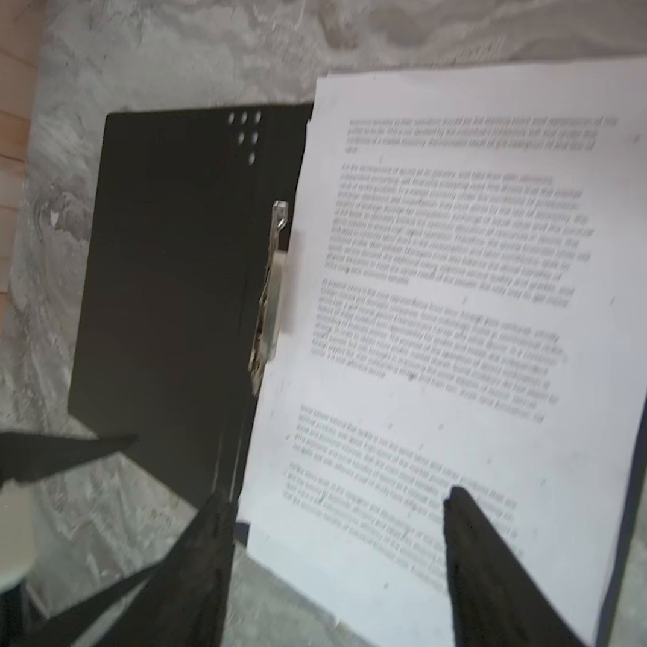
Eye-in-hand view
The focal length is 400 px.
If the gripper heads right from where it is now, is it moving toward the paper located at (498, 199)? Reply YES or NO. YES
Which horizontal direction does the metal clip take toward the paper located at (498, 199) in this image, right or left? right
